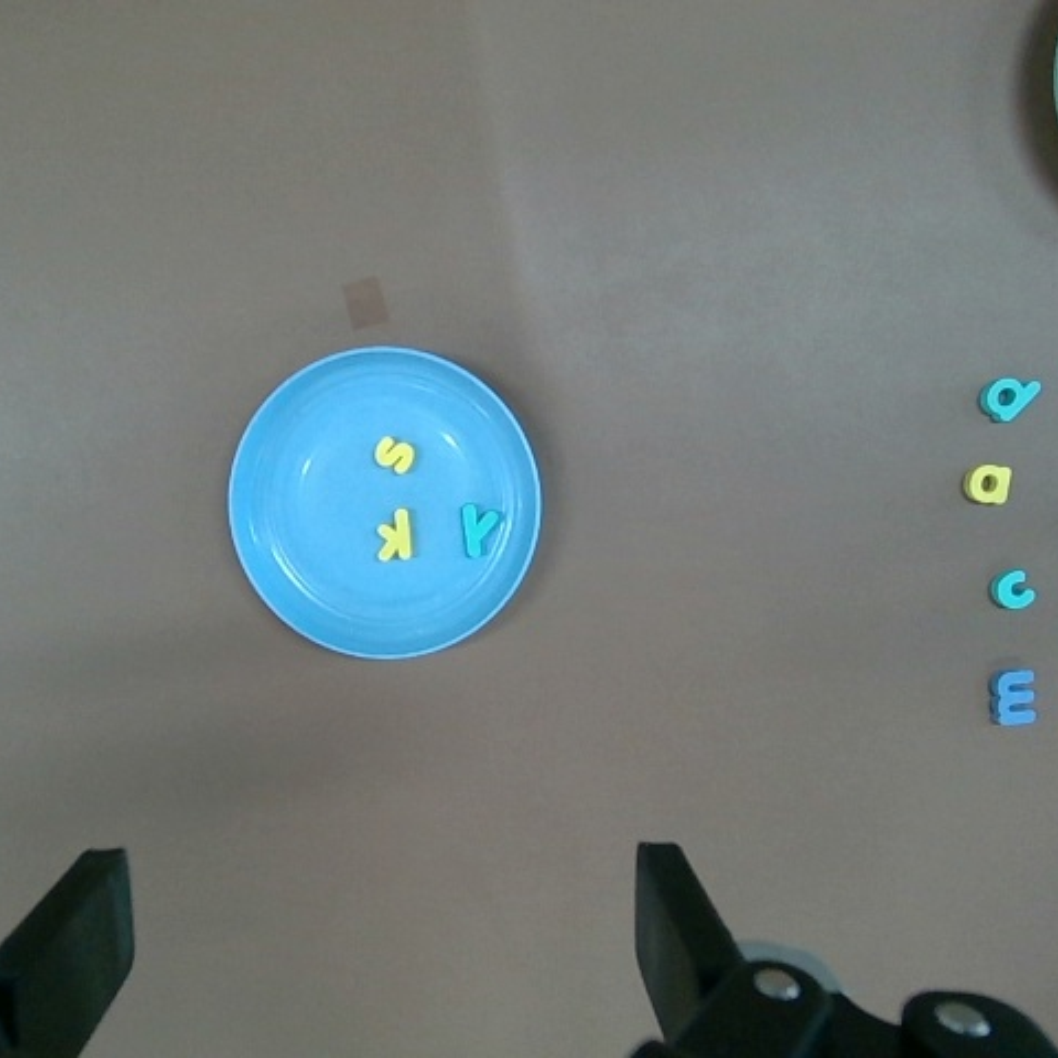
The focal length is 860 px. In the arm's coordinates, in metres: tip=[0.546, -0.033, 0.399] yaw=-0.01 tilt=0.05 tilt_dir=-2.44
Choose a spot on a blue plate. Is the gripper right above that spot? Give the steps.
Blue plate: at (373, 435)
Going straight down, the gripper lands at: (451, 558)
Gap right in the picture ≈ -0.049 m
Gap up in the picture ≈ 0.082 m
Picture right, in the arm's axes = (cos(yaw), sin(yaw)) = (cos(-0.01), sin(-0.01)) = (1.000, -0.010)
Picture up, in the arm's axes = (-sin(yaw), cos(yaw)) = (0.010, 1.000)
Move = gap right · picture right + gap up · picture up = -0.049 · (1.000, -0.010) + 0.082 · (0.010, 1.000) = (-0.048, 0.082) m
New position = tip + move = (0.546, -0.033) + (-0.048, 0.082) = (0.498, 0.049) m
Distance to move = √((-0.048)² + 0.082²) = 0.095 m
Lined up (within 0.02 m)? 0.095 ≥ 0.02, so no
